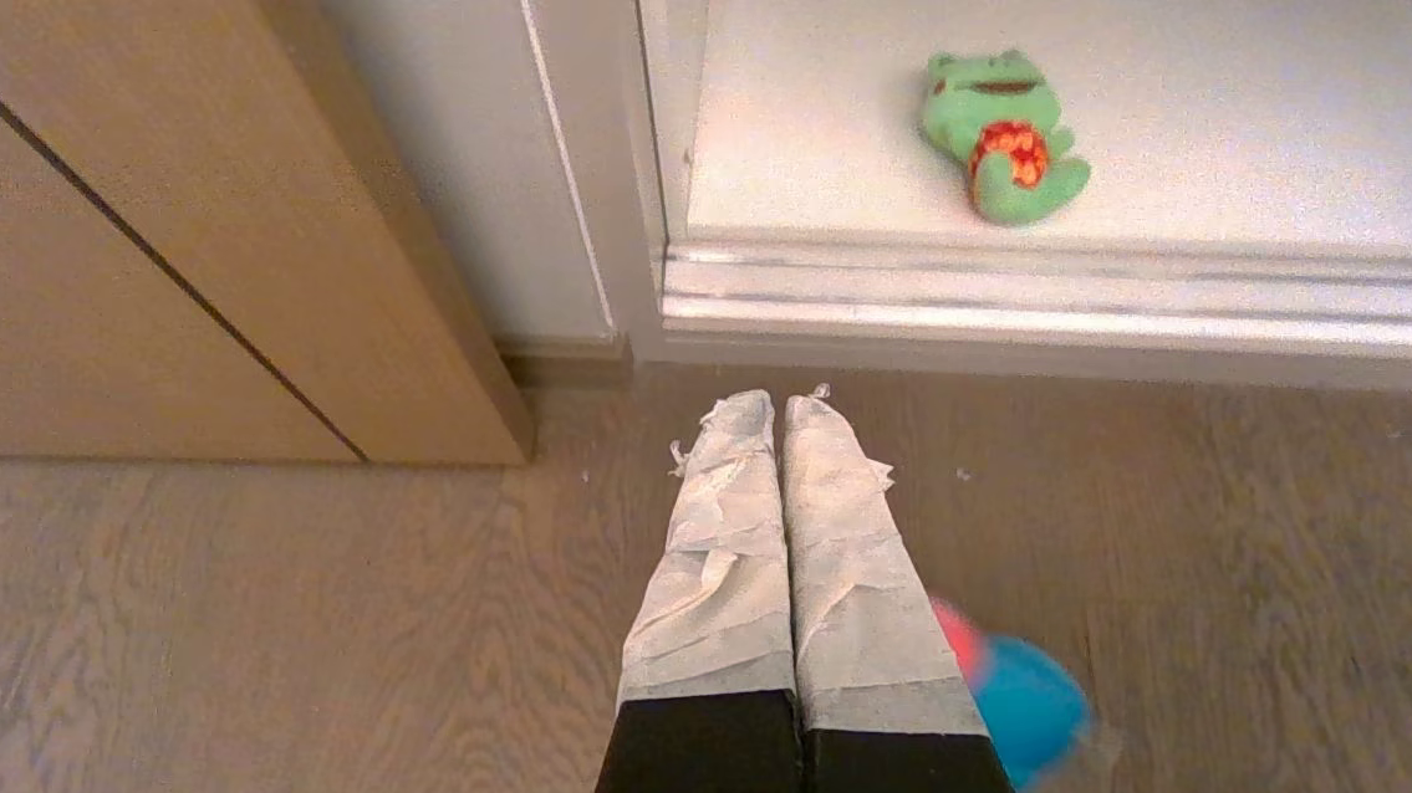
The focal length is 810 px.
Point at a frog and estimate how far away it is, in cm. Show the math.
Position in the image: (990, 107)
Edges: (950, 54), (1054, 210)
Span in the image = sqrt((1054 - 950)**2 + (210 - 54)**2) = 187 px
Actual span ~ 17.5 cm
Depth = focal length * actual span / span in the image = 810 * 17.5 / 187 = 75.8 cm
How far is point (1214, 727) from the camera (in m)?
0.641
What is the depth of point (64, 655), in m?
0.711
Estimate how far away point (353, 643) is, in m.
0.702
